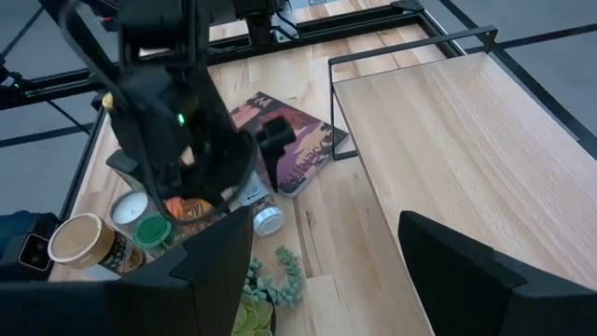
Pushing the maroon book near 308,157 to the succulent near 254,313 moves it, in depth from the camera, closer
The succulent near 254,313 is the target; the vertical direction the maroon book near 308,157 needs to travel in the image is down.
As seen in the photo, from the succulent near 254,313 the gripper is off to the right.
